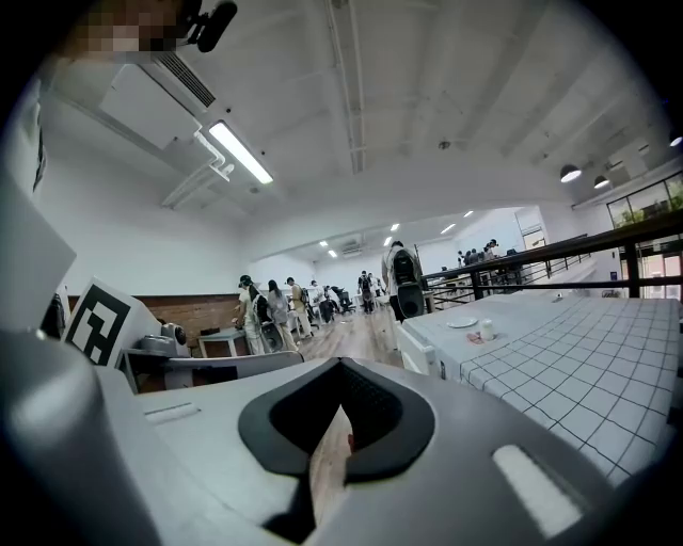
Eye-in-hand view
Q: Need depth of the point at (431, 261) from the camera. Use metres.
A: 4.263
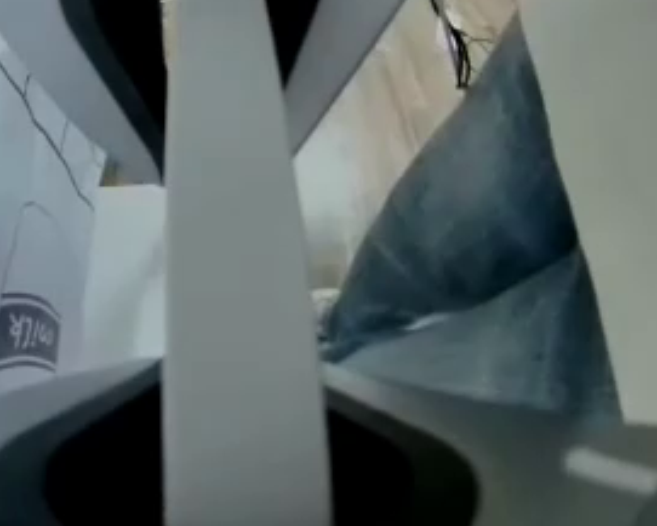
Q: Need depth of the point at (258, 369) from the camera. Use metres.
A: 0.055
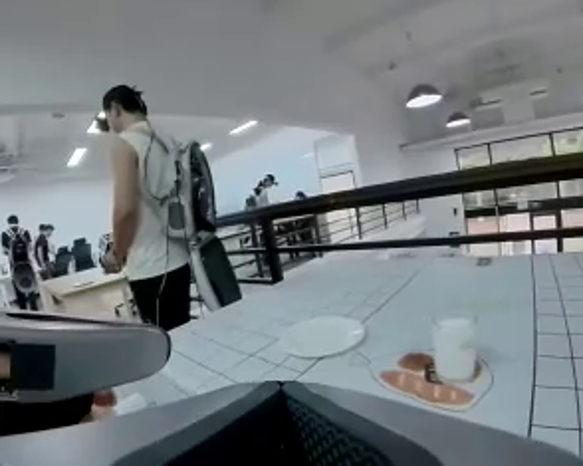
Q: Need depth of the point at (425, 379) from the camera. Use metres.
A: 0.338
